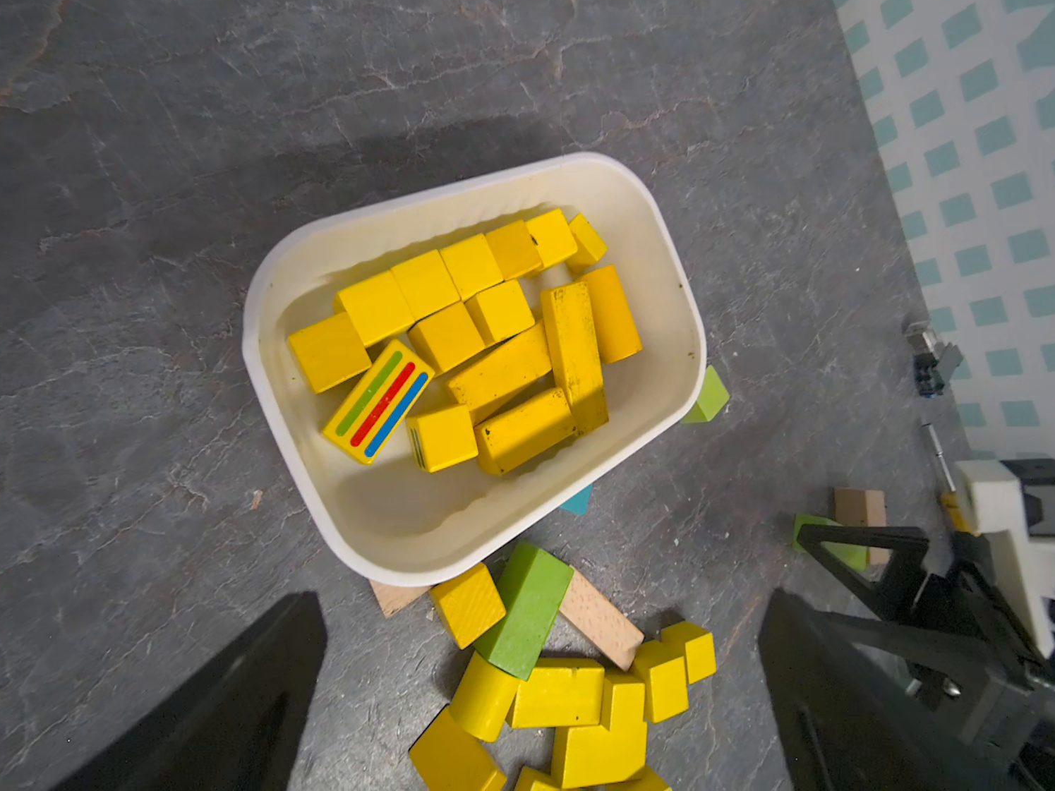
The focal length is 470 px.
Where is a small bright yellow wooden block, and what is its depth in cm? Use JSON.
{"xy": [374, 304], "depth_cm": 24.8}
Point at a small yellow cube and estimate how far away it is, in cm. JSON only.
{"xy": [327, 345], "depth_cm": 23.4}
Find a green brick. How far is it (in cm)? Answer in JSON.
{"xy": [534, 581], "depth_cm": 26.9}
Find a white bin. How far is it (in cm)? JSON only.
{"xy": [412, 524], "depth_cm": 26.3}
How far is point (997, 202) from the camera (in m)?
0.54
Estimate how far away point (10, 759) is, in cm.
18.8
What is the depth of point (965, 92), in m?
0.54
